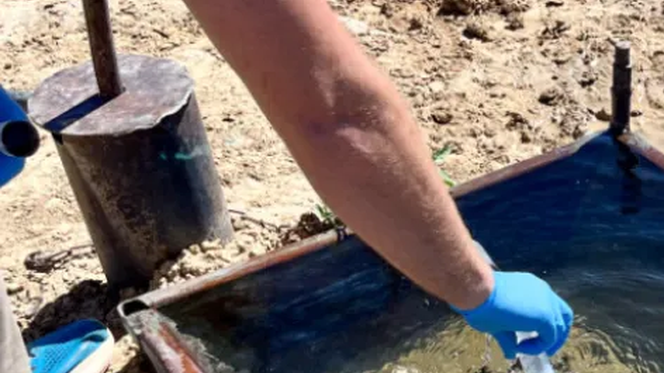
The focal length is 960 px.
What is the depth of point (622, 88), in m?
2.590
